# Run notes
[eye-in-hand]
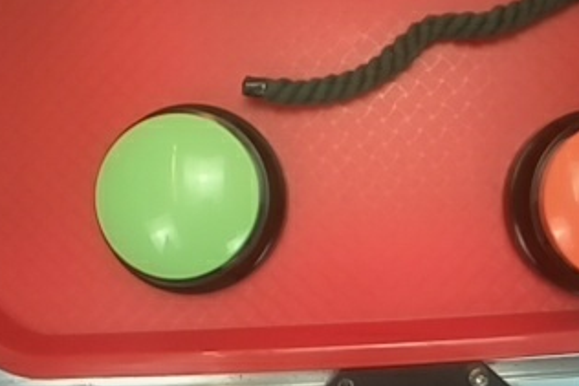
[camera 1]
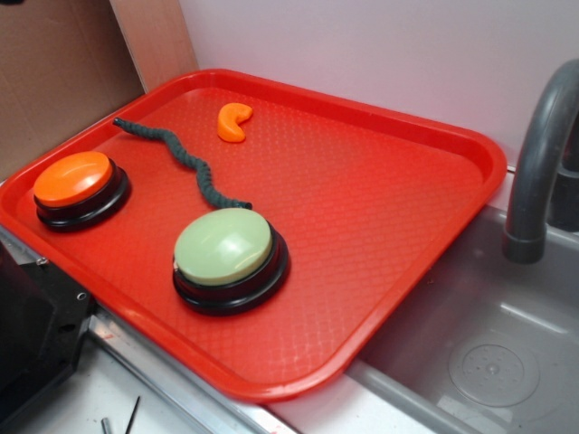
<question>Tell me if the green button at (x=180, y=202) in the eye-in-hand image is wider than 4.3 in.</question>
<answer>Nope</answer>
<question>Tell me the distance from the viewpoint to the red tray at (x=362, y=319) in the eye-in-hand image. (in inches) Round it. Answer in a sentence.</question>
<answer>In camera coordinates, the red tray at (x=362, y=319) in the eye-in-hand image has a depth of 11 in.</answer>
